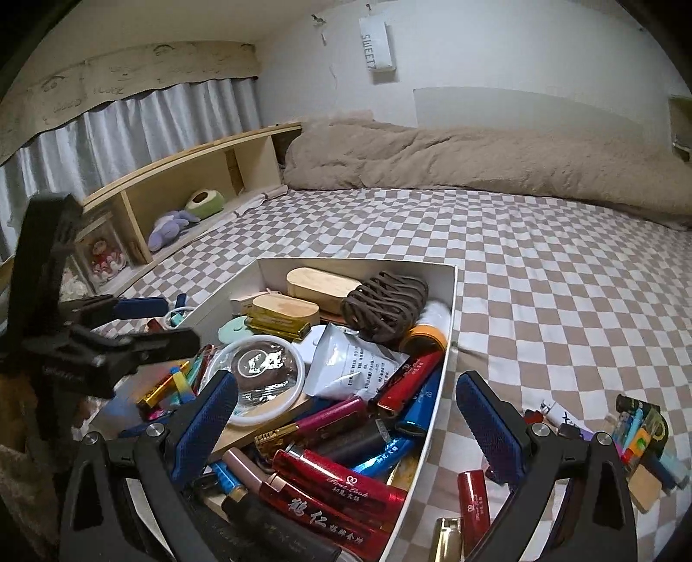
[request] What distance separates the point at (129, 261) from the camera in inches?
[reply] 25.3 in
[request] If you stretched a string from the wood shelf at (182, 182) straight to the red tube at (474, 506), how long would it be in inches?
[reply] 49.7 in
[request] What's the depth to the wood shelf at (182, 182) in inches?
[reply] 34.7 in
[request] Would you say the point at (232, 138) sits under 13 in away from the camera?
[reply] No
